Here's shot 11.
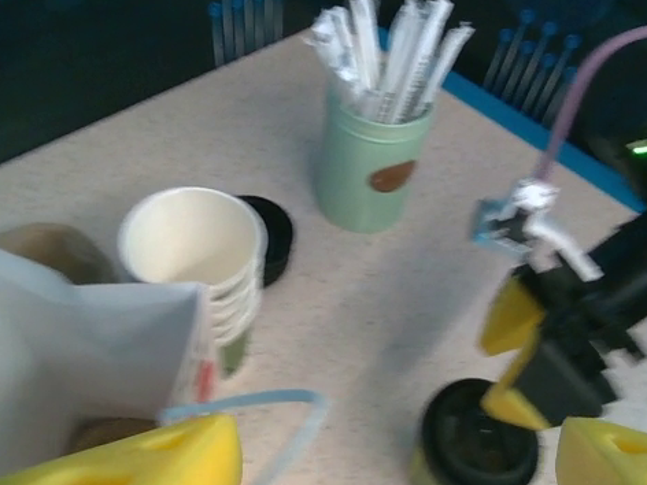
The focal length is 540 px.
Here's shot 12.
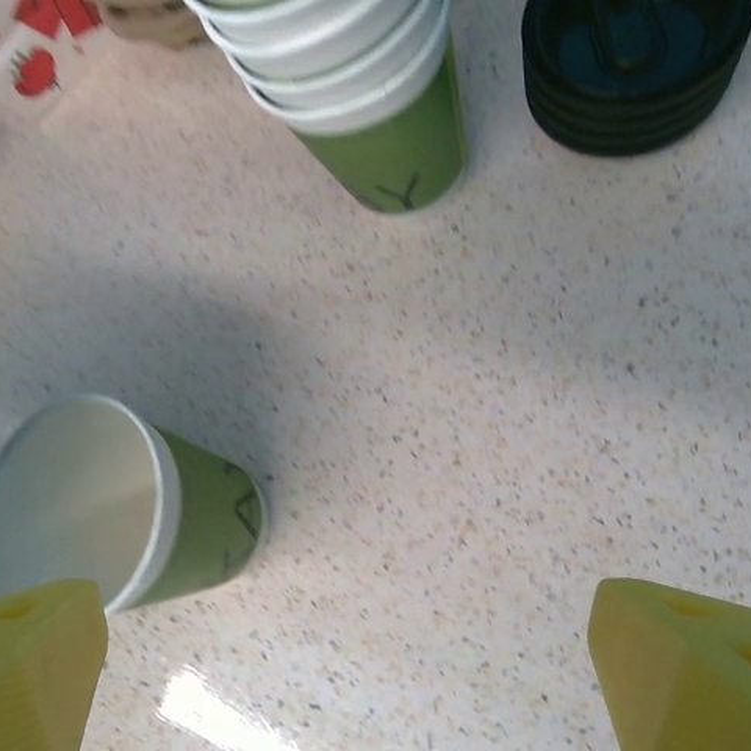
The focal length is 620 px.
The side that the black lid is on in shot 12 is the right.
